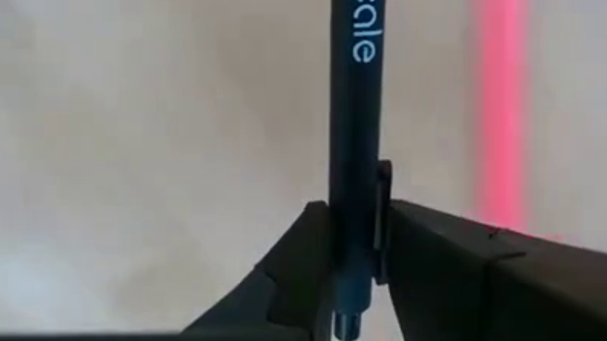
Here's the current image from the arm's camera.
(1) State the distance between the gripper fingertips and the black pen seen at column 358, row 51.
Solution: About 1.6 in.
